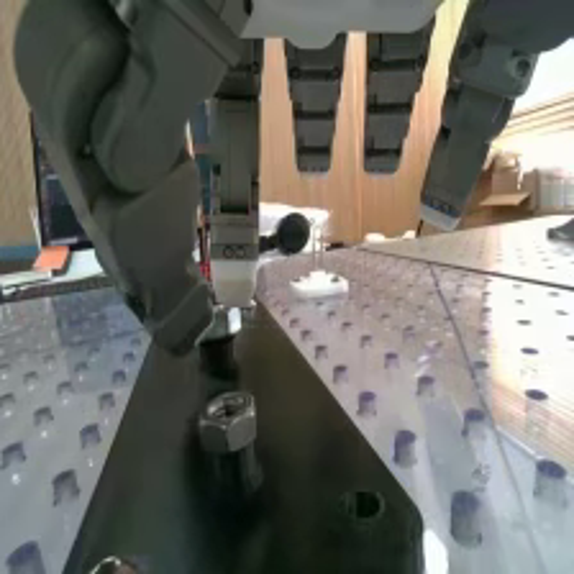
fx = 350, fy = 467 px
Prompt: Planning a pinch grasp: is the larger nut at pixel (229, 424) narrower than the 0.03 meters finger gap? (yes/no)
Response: yes

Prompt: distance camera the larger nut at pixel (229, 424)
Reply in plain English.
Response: The camera is separated from the larger nut at pixel (229, 424) by 3.1 inches.

